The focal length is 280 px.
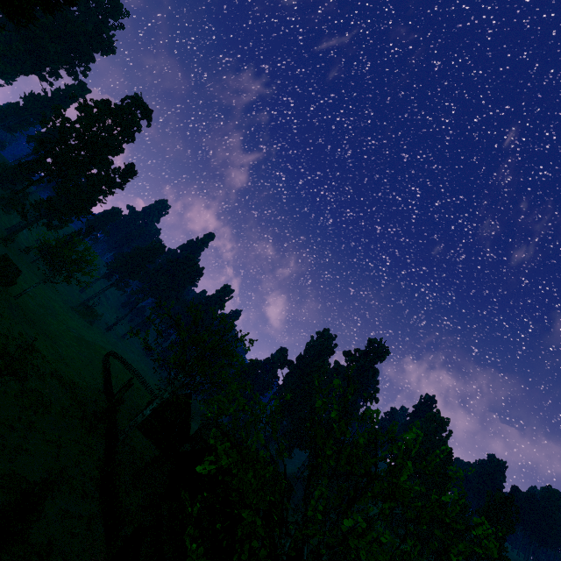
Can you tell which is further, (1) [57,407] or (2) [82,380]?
(2) [82,380]

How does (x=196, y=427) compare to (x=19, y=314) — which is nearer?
(x=19, y=314)

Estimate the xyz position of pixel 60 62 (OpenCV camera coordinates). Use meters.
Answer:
(-60.47, -59.99, 77.25)

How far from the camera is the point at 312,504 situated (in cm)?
654

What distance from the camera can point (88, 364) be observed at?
42.4m

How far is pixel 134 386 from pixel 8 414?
4298 centimetres

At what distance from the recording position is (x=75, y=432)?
78.0 ft

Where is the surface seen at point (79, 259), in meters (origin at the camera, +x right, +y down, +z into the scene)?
(-25.89, -2.76, 36.09)

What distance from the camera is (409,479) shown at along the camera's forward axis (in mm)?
74562

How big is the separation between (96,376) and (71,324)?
2166 cm

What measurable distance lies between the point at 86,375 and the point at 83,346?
1410 centimetres

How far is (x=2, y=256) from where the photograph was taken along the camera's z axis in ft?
107

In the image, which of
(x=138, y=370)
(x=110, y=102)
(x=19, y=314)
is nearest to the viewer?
(x=19, y=314)

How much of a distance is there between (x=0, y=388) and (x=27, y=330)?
13.5m

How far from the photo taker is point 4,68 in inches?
2911

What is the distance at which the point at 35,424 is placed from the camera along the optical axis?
21031mm

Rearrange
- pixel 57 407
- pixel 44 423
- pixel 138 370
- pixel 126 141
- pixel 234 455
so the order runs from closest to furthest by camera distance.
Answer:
pixel 234 455 → pixel 44 423 → pixel 57 407 → pixel 126 141 → pixel 138 370

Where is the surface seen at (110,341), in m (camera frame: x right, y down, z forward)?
(-47.35, 17.01, 78.31)

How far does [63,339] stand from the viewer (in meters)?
42.2

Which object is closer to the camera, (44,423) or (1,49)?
(44,423)

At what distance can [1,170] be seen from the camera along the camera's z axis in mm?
57219

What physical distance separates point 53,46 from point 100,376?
95014 millimetres

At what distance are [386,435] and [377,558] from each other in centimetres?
547
